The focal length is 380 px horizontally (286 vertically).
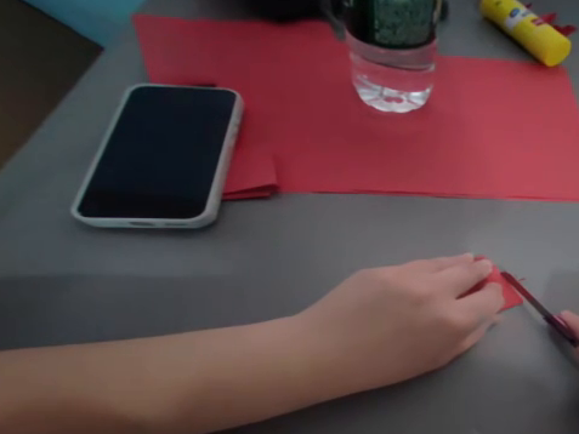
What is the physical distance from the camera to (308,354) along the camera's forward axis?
0.160 metres

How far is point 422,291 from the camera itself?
163mm

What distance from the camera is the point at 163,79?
38.7cm

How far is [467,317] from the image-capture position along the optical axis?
0.155 metres

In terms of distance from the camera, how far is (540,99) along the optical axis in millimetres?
325

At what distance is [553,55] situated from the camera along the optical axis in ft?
1.143

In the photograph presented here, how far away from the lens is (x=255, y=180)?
301 millimetres

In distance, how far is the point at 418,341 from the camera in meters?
0.154

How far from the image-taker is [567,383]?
16.0cm
